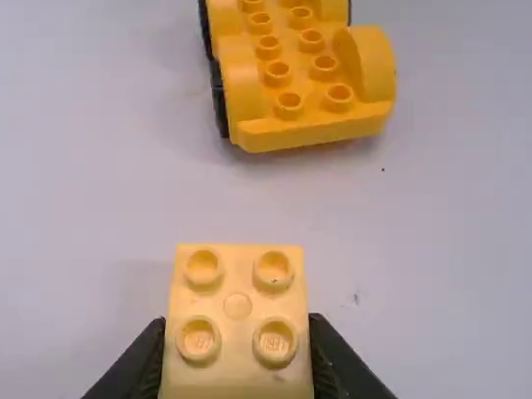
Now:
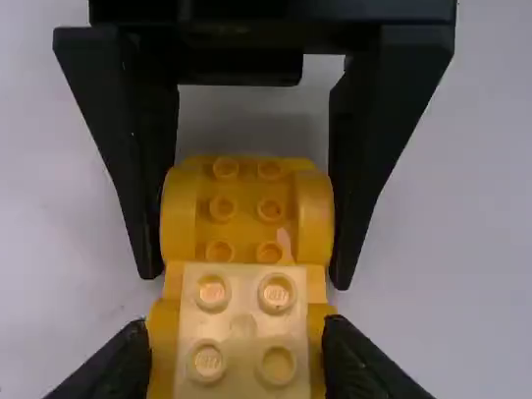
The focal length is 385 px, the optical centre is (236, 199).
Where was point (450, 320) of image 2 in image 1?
[500, 108]
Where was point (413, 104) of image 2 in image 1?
moved
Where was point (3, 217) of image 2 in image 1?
[107, 41]
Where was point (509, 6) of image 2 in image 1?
out of view
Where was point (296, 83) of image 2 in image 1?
out of view
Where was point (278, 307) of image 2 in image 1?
moved
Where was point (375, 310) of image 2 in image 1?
[429, 99]
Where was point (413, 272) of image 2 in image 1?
[464, 78]
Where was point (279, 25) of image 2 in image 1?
out of view
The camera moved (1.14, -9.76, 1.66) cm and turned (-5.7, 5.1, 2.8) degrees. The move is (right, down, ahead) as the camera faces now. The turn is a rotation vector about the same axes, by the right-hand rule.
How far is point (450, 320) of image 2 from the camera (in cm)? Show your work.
Same point in image 1: (500, 108)
Lens distortion: small
With the camera's turn undone = (500, 108) rotated by (5.7, -5.1, -2.8) degrees = (454, 61)
Parallax in y = 61 - 320 = -259 px
Pixels from centre = 61 - 199 = -138 px
Depth = (focal length · move down - pixels from centre · move ahead) / parallax = (385 · (-9.76) - (-138) · 1.66) / (-259) = (-3757.6 - (-229.08)) / (-259) = -3528.52 / (-259) = 13.6 cm
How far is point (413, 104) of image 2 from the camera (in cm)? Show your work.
Same point in image 1: it moved, so can't triangulate
Depth ≈ 9.9 cm
